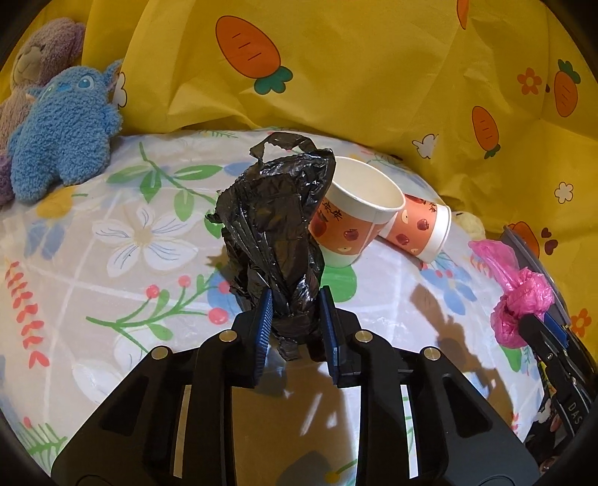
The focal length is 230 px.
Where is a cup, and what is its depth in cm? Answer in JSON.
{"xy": [350, 211], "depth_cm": 15.5}
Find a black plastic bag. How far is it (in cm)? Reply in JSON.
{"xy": [266, 211], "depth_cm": 10.9}
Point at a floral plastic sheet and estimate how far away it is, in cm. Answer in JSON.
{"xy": [115, 267], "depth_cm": 13.8}
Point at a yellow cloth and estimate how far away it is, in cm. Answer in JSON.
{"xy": [403, 78], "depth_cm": 25.0}
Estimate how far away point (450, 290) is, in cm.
22.0
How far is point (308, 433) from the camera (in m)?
0.099
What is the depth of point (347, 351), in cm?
7.1
